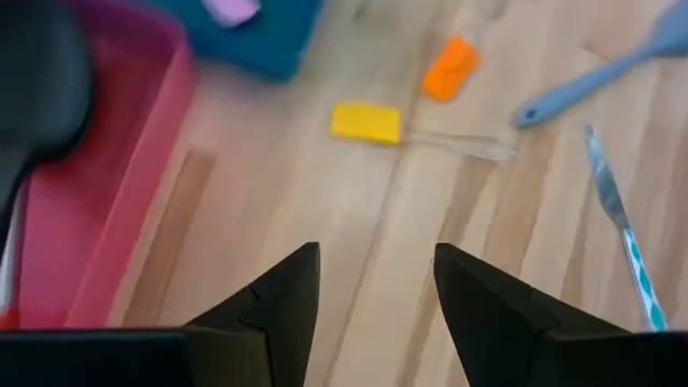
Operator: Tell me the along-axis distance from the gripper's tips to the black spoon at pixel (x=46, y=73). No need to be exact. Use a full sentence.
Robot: The along-axis distance from the fingertips to the black spoon at pixel (x=46, y=73) works out to 14cm.
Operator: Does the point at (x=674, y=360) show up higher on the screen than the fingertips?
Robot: No.
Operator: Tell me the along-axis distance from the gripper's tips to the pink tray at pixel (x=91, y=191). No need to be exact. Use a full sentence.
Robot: The along-axis distance from the fingertips to the pink tray works out to 15cm.
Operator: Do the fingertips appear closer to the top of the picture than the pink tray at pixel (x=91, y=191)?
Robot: No.
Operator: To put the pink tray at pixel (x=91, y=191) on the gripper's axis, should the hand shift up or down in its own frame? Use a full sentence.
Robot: For pointing at the pink tray at pixel (x=91, y=191), the required vertical shift in the gripper's own frame is down.
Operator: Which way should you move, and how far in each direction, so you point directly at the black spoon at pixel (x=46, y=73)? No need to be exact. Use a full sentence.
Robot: In the wrist camera view, aligning the jaws with the black spoon at pixel (x=46, y=73) takes a move of 21cm to the left and 5cm up.
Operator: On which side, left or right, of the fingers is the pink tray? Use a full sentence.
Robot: Relative to the end effector, the pink tray falls on the left.
